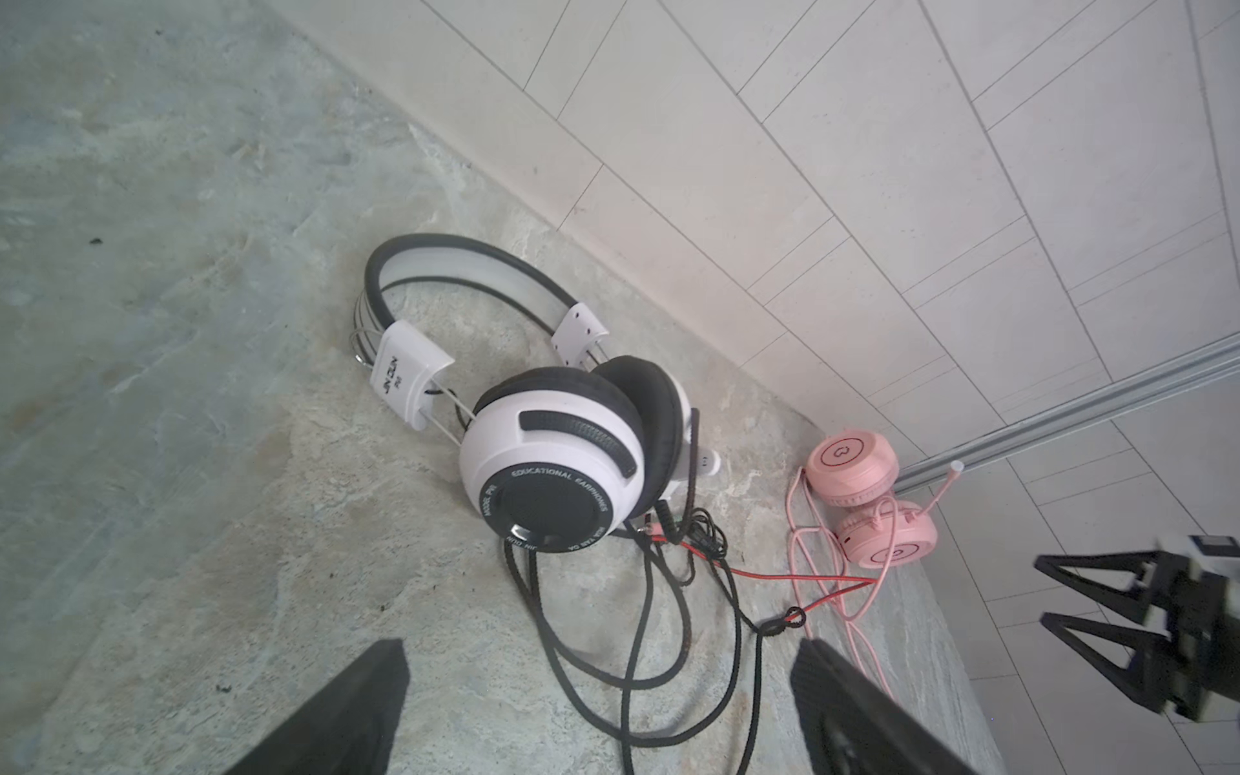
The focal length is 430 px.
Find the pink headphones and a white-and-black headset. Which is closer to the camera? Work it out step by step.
Pink headphones: pixel (854, 466), depth ≈ 51.5 cm
White-and-black headset: pixel (575, 442), depth ≈ 20.0 cm
Depths: 20.0 < 51.5
Closer: white-and-black headset
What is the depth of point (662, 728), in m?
0.270
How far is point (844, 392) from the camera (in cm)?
70.5
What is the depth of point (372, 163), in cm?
33.6
